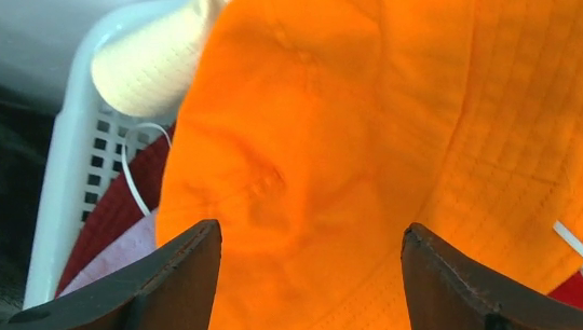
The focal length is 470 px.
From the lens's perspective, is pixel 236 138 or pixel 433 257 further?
pixel 236 138

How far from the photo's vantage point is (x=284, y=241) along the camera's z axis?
0.23 metres

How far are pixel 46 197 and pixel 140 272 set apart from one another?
17.9cm

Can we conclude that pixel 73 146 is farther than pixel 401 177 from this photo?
Yes

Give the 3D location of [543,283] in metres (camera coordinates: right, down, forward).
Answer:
(0.097, 0.046, 0.173)

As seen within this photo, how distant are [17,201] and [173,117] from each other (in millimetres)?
126

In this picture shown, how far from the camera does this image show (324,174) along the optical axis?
21.9cm

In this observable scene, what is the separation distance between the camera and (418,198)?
7.67 inches

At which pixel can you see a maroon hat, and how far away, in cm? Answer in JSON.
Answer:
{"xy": [117, 211], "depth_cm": 26.0}

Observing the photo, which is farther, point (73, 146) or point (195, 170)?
point (73, 146)

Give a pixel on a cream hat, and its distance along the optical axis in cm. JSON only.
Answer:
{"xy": [156, 62], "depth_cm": 23.2}

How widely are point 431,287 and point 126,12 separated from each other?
0.22m

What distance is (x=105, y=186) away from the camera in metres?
0.26

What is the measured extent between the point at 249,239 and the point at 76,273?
9.5 centimetres

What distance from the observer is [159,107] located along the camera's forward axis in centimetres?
25.2

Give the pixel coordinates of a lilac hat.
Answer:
[119,260]

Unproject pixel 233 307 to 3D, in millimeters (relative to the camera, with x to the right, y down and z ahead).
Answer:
(-27, 68, 220)

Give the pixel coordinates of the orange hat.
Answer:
(426, 106)

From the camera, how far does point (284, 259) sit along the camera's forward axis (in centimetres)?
22.4

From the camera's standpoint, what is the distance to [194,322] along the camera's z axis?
0.12 metres

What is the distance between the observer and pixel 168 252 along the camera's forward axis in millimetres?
114
